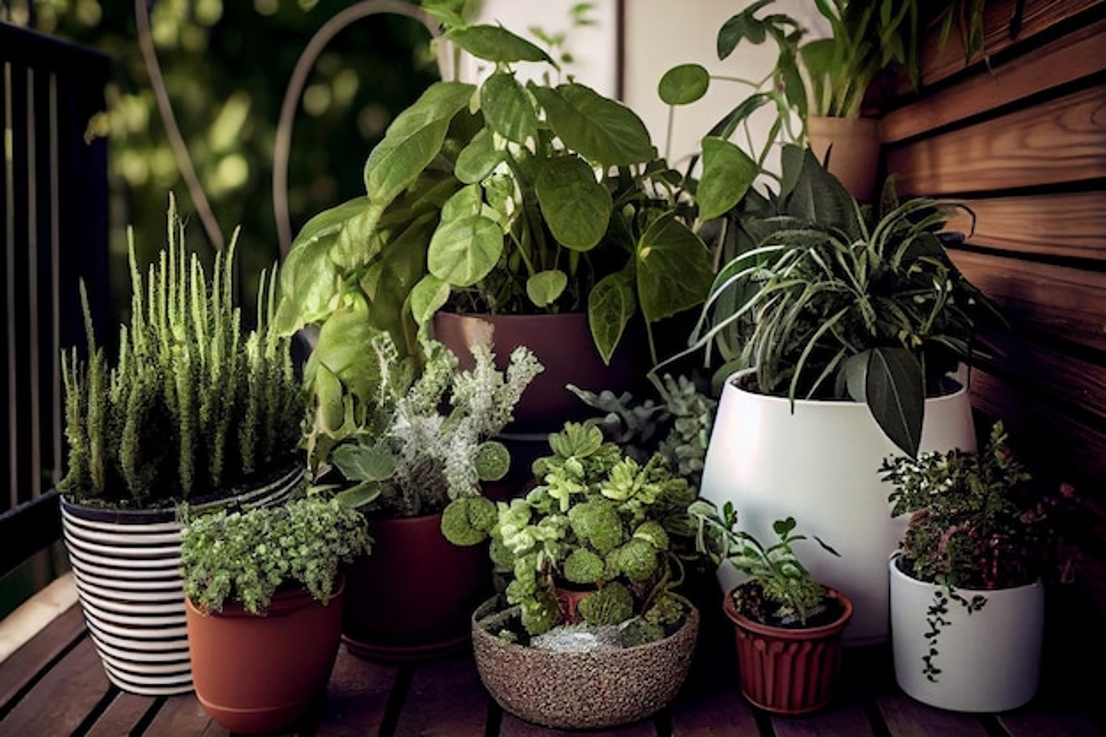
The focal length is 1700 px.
1. Compute the depth of the striped black and white pot @ [142, 585] in camera coordinates.
(a) 4.20 m (b) 6.39 m (c) 1.81 m (d) 2.75 m
c
2. For this image, determine the depth of the small white pot @ [965, 644].
(a) 3.76 m (b) 1.75 m
b
3. Checking: how far is the white ceramic planter @ [822, 486] from my camera right now?
(a) 1.83 m (b) 8.42 m (c) 3.04 m (d) 5.06 m
a
4. Report the point-to-point distance between the terracotta clay pot @ [264, 660] and the small white pot @ [965, 644].
(a) 1.08 m (b) 1.63 m (c) 0.72 m (d) 2.46 m
c
5. Order the surface at [976, 170] and the speckled stone bowl planter @ [582, 676] by distance to the camera: which is closest?
(a) the speckled stone bowl planter @ [582, 676] (b) the surface at [976, 170]
a
6. Give me the depth of the terracotta clay pot @ [264, 660].
(a) 0.39 m (b) 3.66 m (c) 0.82 m (d) 1.73 m
d
